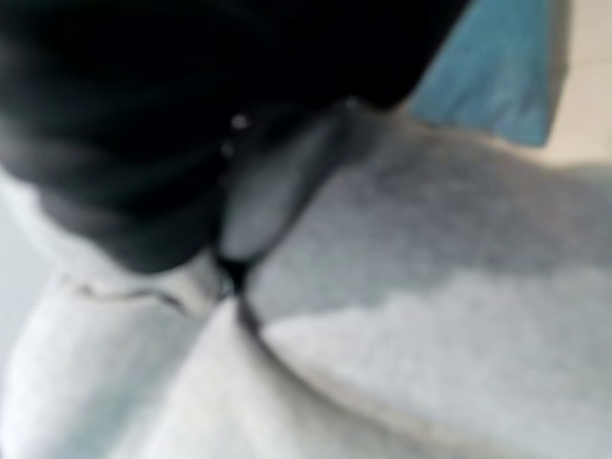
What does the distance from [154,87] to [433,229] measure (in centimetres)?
6.0

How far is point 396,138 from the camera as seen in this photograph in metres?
0.071

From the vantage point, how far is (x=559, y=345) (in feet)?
0.168

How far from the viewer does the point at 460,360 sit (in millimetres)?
57

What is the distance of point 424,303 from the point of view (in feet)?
0.199

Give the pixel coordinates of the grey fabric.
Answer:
(430,315)

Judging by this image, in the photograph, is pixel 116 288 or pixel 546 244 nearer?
pixel 546 244

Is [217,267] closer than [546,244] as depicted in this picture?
No

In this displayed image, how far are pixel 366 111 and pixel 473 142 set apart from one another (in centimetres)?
2.6

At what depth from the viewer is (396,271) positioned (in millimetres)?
63

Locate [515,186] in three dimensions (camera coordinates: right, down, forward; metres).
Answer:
(0.047, -0.012, 0.063)

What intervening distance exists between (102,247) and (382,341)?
6.3cm

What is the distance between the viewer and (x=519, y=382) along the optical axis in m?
0.053

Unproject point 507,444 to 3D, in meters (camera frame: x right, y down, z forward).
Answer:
(0.038, 0.035, 0.053)

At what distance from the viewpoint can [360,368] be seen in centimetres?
6.2

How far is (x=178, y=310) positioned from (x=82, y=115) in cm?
5.2

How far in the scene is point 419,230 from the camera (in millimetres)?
64
